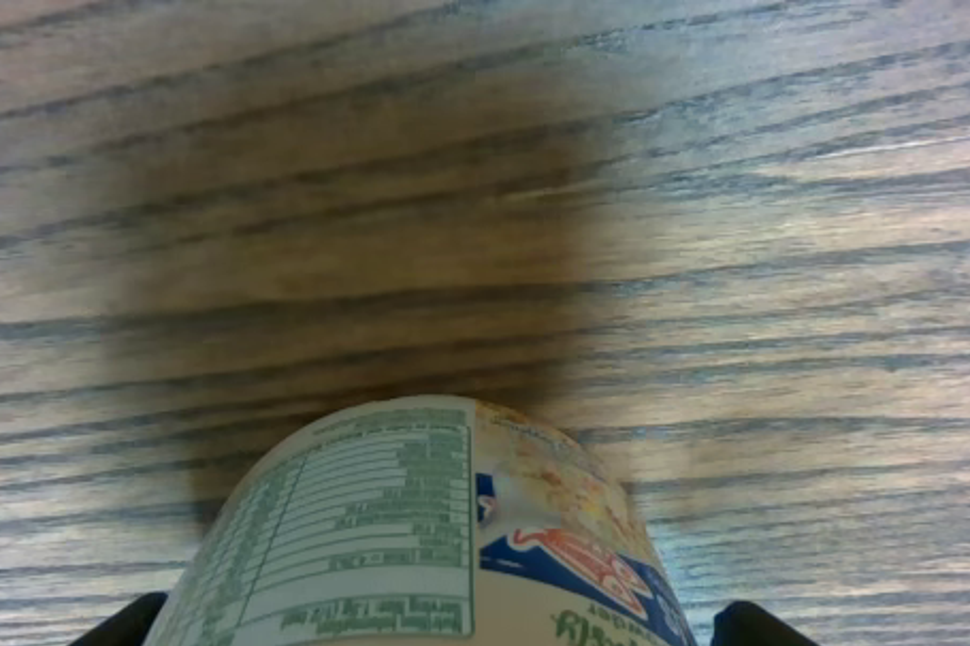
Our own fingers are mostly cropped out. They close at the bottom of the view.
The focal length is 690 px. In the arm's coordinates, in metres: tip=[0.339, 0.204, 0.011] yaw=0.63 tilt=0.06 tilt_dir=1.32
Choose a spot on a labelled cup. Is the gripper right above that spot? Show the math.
Labelled cup: pixel (414, 536)
Where the gripper would land: (463, 559)
Offset right in the picture ≈ -0.007 m
Offset up in the picture ≈ 0.028 m
Picture right, in the arm's axes = (cos(yaw), sin(yaw)) = (cos(0.63), sin(0.63)) = (0.808, 0.589)
Picture up, in the arm's axes = (-sin(yaw), cos(yaw)) = (-0.589, 0.808)
Move = offset right × picture right + offset up × picture up = -0.007 × (0.808, 0.589) + 0.028 × (-0.589, 0.808) = (-0.022, 0.019) m
Target = tip + move = (0.339, 0.204) + (-0.022, 0.019) = (0.317, 0.223) m
Length of the move = √((-0.022)² + 0.019²) = 0.029 m
Lined up (within 0.02 m)? 0.029 ≥ 0.02, so no
